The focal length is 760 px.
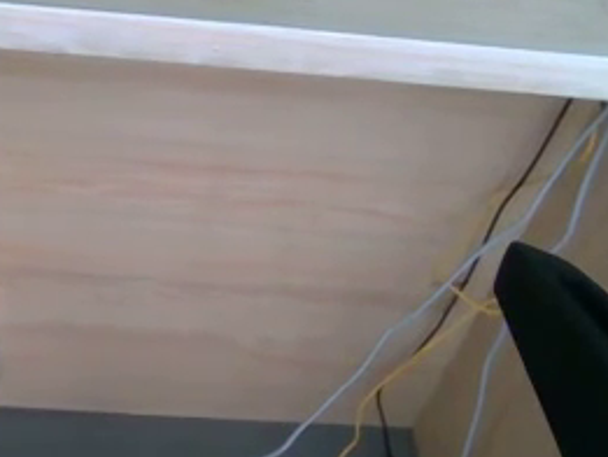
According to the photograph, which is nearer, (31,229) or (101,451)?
(31,229)

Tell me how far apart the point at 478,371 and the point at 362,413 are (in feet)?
0.755

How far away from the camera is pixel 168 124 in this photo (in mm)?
912

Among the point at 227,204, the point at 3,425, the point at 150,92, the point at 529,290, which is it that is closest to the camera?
the point at 529,290

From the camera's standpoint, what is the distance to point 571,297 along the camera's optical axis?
0.424 ft

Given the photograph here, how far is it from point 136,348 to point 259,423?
27.1 centimetres

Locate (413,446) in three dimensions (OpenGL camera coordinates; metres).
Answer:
(0.180, -0.368, -1.340)

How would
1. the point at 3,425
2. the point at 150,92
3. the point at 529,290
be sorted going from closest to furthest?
the point at 529,290 < the point at 150,92 < the point at 3,425

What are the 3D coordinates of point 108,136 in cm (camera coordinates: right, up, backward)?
(-22.9, 10.8, -90.8)

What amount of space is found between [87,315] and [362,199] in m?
0.422

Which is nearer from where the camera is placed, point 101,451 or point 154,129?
point 154,129

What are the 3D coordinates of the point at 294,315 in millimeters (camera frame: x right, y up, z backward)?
(-15, -130, -1154)

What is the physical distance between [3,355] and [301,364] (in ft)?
1.524

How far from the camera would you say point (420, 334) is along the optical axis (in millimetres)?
1206

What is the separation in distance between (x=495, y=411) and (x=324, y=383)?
265 millimetres

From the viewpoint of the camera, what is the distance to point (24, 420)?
1205 mm

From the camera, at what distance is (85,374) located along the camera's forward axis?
1.184 meters

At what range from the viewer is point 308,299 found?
1.134 m

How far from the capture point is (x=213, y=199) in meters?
0.993

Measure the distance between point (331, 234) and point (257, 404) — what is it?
38.0 cm

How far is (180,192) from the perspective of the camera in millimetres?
977

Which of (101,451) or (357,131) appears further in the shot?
(101,451)

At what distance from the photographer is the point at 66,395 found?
121.6 cm
